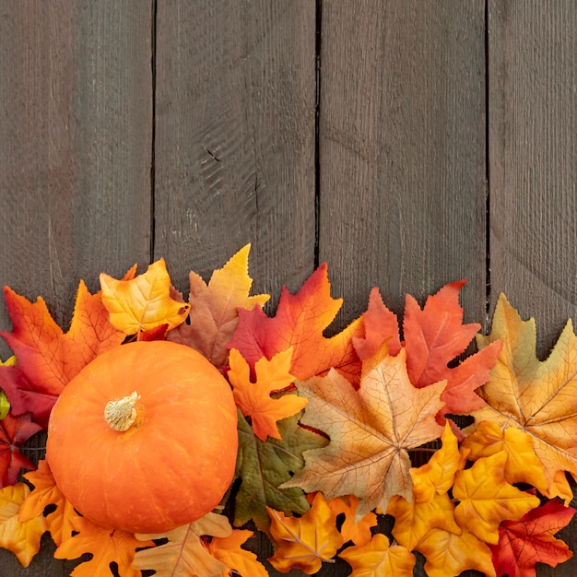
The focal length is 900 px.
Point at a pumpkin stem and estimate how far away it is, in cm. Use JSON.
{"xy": [122, 412], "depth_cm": 67.3}
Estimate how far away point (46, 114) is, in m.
0.803
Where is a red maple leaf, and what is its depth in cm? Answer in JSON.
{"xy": [300, 332], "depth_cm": 76.2}
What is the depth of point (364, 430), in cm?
74.4
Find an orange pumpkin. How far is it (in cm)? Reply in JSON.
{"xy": [144, 437], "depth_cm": 68.7}
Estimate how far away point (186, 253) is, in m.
0.800
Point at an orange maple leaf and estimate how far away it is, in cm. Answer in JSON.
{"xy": [367, 431], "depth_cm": 74.4}
